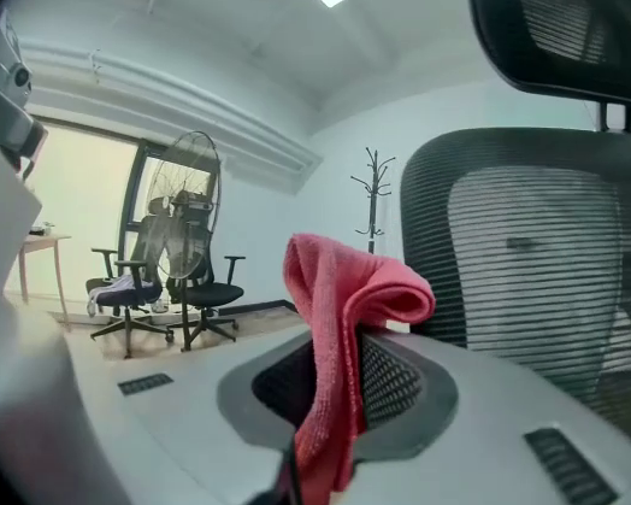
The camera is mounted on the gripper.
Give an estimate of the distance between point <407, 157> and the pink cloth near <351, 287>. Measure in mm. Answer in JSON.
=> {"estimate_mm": 1687}
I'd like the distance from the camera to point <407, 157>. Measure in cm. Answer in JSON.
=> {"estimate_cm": 132.7}
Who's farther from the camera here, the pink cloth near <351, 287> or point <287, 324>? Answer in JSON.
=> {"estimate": "point <287, 324>"}
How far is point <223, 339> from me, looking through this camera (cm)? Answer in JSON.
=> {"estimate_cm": 146.3}
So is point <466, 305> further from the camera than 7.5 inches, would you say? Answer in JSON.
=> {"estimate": false}
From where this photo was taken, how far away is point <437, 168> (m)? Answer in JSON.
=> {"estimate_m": 0.136}
